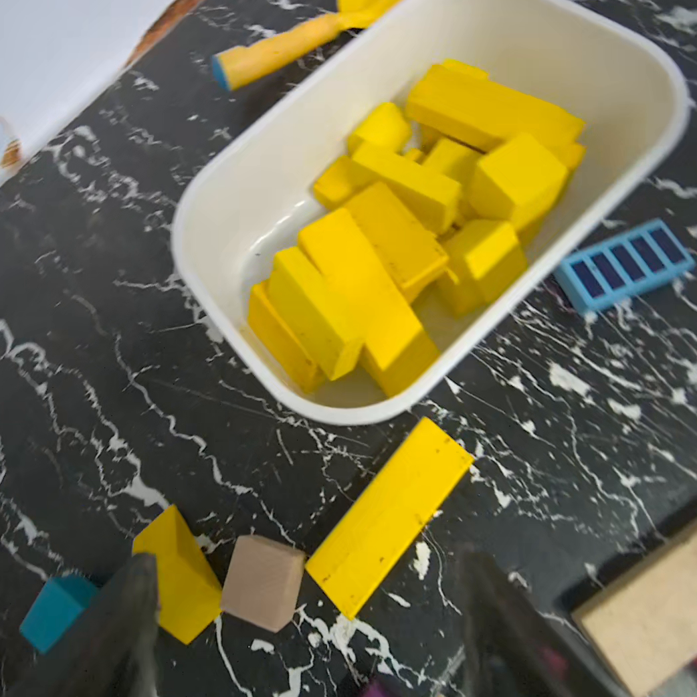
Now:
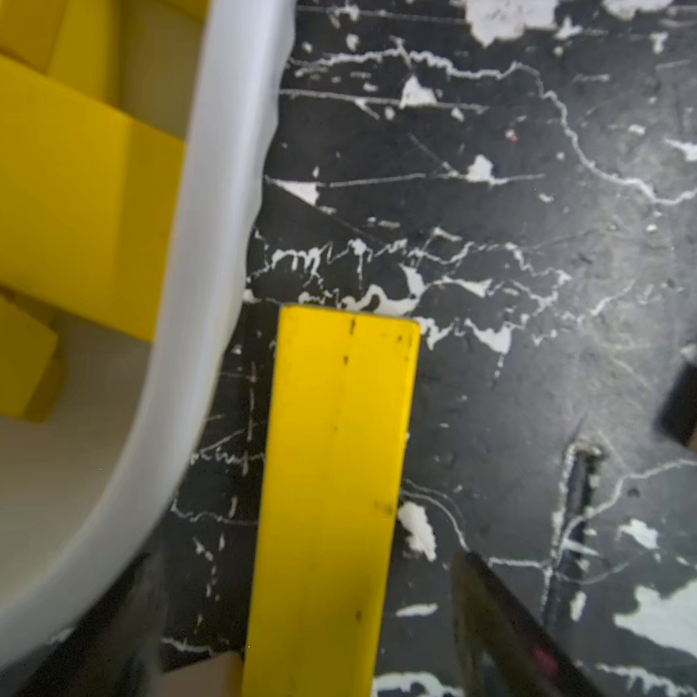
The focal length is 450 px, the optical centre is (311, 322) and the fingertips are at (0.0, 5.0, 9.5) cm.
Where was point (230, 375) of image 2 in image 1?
[382, 432]
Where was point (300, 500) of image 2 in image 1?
[384, 493]
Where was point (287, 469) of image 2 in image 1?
[387, 478]
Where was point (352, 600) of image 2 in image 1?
[382, 551]
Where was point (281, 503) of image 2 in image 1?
[376, 490]
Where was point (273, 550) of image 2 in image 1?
[361, 506]
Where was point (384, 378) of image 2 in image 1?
[447, 469]
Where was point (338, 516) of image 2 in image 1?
[396, 512]
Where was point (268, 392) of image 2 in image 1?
[395, 448]
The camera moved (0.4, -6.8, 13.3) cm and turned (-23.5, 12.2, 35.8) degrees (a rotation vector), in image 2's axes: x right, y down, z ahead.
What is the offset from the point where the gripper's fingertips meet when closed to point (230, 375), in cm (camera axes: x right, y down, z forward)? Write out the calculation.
In image 1: (382, 432)
Lens distortion: small
Corrected for the turn = (382, 432) rotated by (23.5, -12.2, -35.8) degrees = (284, 223)
Shift in y = 223 − 375 = -152 px
Pixels from centre = 223 − 322 = -99 px
Depth = (focal length × move down − pixels from centre × move ahead) / shift = (450 × (-6.8) − (-99) × 13.3) / (-152) = (-3060 − (-1316.7)) / (-152) = -1743.3 / (-152) = 11.5 cm
Right of the camera = (x − centre x) × depth / focal length = (230 − 311) × 11.5 / 450 = -2.1 cm
Down from the camera = (y − centre y) × depth / focal length = (375 − 322) × 11.5 / 450 = 1.4 cm
From the fingertips = (right, down, depth) − fingertips = (-2.1, 1.4, 11.5) − (0.0, 5.0, 9.5) = (-2.1, -3.6, 2.0) cm
If I closed now, would that point be between the fingertips? no
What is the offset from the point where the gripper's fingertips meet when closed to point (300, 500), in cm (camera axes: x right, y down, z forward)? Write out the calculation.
In image 1: (384, 493)
Lens distortion: small
Corrected for the turn = (384, 493) rotated by (23.5, -12.2, -35.8) degrees = (317, 269)
Shift in y = 269 − 500 = -231 px
Pixels from centre = 269 − 322 = -53 px
Depth = (focal length × move down − pixels from centre × move ahead) / shift = (450 × (-6.8) − (-53) × 13.3) / (-231) = (-3060 − (-704.9)) / (-231) = -2355.1 / (-231) = 10.2 cm
Right of the camera ≈ -0.3 cm
Down from the camera ≈ 3.8 cm
From the fingertips = (right, down, depth) − fingertips = (-0.3, 3.8, 10.2) − (0.0, 5.0, 9.5) = (-0.3, -1.2, 0.7) cm
If I closed now, would that point be between the fingertips? maybe
